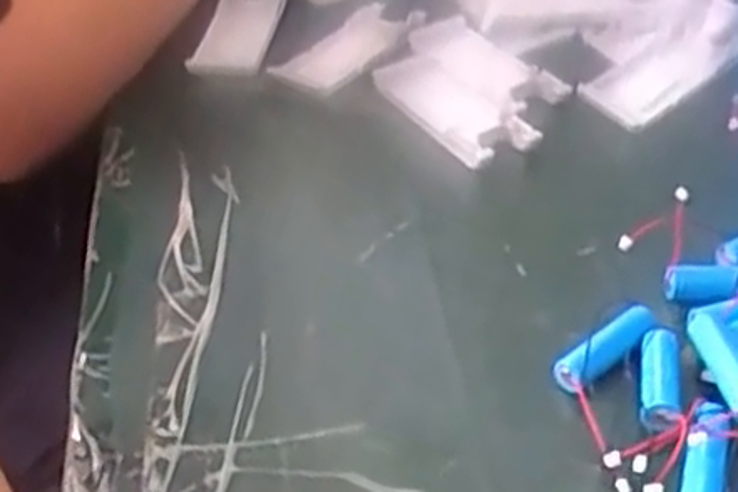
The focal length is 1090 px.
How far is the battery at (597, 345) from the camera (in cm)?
43.1
